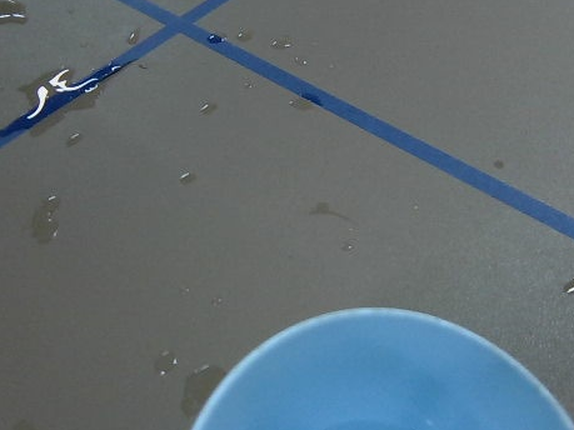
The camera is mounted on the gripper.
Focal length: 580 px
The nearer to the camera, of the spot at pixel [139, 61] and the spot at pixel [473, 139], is the spot at pixel [473, 139].
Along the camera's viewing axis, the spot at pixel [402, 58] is 30.2 centimetres out.
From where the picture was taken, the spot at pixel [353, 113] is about 28.0 centimetres away.
